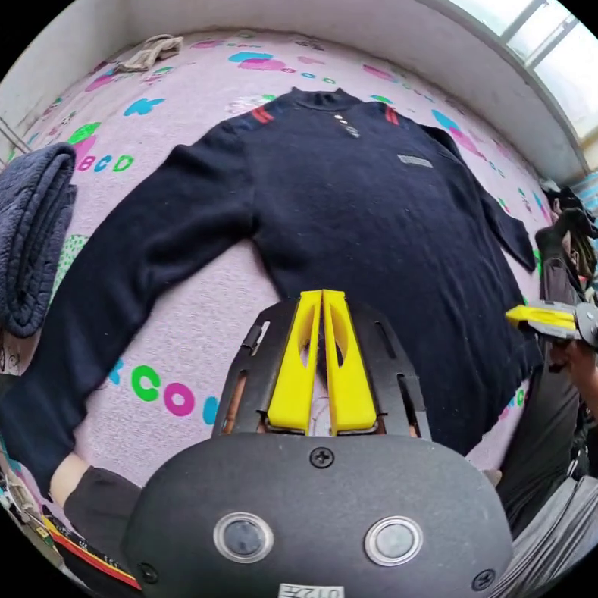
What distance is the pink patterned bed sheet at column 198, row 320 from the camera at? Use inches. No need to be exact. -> 9 in
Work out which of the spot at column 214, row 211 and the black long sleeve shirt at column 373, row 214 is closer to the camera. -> the spot at column 214, row 211
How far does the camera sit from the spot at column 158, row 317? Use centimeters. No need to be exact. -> 23 cm
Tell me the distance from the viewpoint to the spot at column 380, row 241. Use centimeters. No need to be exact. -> 29 cm
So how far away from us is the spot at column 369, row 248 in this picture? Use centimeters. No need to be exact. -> 28 cm
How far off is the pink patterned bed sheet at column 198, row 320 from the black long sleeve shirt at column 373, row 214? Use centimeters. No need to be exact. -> 28 cm
